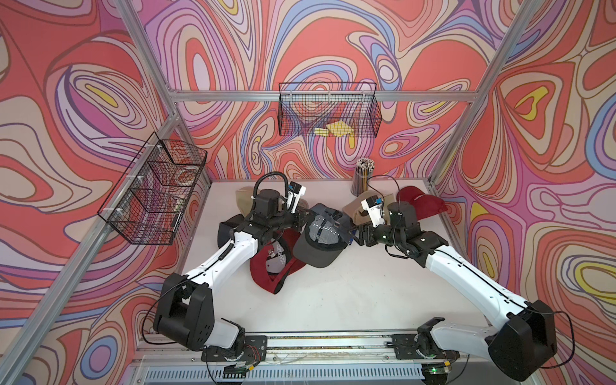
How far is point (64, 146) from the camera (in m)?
0.54
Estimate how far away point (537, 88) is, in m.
0.68
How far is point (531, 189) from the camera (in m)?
0.71
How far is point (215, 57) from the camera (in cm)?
82.6
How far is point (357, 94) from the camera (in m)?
0.89
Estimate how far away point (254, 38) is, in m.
0.79
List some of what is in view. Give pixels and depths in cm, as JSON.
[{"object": "yellow sticky notes", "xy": [338, 128], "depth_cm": 92.3}, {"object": "pencil cup with pencils", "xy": [363, 173], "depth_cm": 104.6}]
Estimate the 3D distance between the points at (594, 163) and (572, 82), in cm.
21.7
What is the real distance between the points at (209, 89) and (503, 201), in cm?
114.4
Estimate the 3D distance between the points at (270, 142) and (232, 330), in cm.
78.5
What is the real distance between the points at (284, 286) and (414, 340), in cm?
46.7
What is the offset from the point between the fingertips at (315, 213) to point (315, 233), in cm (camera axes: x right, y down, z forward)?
0.3, 8.3, 12.5
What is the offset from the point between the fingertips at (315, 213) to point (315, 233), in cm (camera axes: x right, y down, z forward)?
0.4, 8.3, 12.5
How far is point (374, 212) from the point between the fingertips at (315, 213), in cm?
19.9
